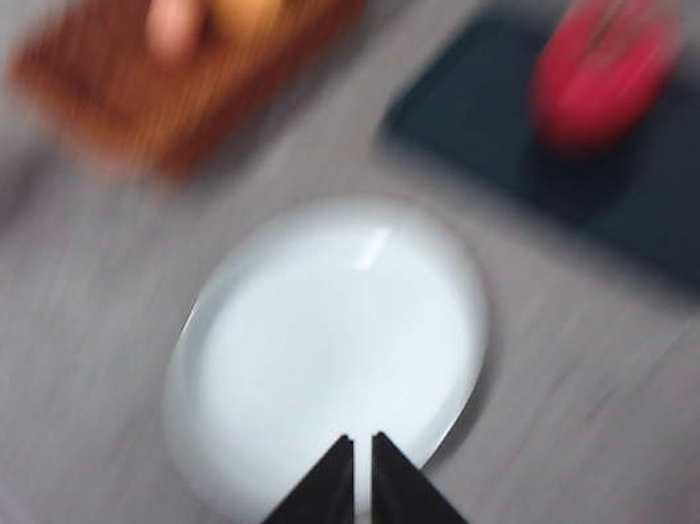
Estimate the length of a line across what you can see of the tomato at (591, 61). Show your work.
Actual size ~ 7.5 cm
Edges: (550, 39), (656, 95)
Size in pixels = sqrt((656 - 550)**2 + (95 - 39)**2) = 120 px
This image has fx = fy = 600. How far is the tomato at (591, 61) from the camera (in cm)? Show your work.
Depth = focal length * actual size / size in pixels = 600 * 7.5 / 120 = 37.5 cm
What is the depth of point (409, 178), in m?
0.44
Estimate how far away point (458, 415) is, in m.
0.33
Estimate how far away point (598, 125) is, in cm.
37.5
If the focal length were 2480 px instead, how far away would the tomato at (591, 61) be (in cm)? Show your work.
Depth = focal length * actual size / size in pixels = 2480 * 7.5 / 120 = 155.0 cm
